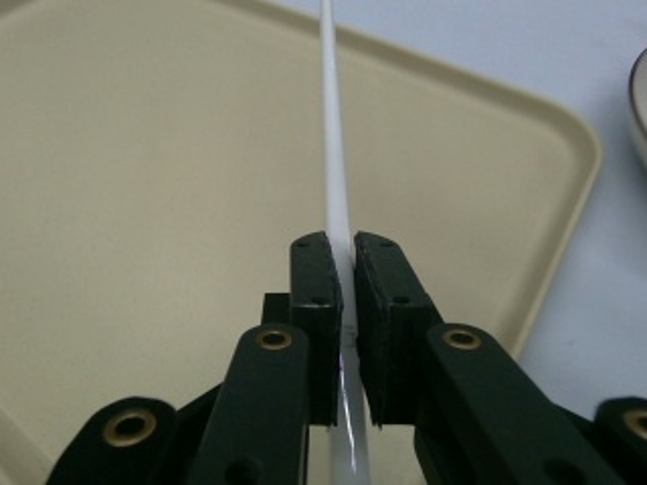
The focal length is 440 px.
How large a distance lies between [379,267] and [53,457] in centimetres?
13.1

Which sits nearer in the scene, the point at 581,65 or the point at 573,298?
the point at 573,298

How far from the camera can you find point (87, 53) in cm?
26.6

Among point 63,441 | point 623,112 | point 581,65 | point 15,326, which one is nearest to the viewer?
point 63,441

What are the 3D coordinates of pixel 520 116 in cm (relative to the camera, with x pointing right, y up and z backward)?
(10.2, 6.6, -23.3)

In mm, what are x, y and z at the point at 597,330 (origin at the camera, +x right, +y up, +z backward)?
(103, -33, -170)

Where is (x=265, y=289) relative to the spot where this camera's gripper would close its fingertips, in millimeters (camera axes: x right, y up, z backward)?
(-27, -13, -63)

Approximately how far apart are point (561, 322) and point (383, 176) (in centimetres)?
9.5

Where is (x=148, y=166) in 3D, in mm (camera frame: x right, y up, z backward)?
(-86, 37, -212)

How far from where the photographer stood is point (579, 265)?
186 millimetres

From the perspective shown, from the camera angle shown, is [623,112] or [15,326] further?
[623,112]

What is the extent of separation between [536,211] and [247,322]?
0.442 ft

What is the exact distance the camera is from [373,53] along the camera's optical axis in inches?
10.22

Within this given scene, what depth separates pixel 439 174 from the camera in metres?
0.210

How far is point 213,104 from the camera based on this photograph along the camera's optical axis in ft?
0.782

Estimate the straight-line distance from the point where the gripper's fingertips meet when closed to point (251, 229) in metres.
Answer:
0.087

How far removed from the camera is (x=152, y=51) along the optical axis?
0.877ft

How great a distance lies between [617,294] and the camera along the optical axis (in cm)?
17.8

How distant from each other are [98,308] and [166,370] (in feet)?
0.134

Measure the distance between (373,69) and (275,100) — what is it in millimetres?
61

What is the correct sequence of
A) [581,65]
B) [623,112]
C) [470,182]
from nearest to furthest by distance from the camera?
[470,182]
[623,112]
[581,65]

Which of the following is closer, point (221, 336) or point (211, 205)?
point (221, 336)

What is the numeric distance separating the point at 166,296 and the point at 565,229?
163mm

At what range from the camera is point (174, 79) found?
25.1cm

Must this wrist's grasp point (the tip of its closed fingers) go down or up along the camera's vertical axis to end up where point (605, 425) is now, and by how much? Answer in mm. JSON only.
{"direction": "down", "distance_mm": 17}

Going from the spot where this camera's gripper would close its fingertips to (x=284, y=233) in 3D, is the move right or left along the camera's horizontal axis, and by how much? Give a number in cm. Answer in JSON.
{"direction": "left", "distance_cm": 2.1}

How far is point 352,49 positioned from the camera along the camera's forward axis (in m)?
0.264
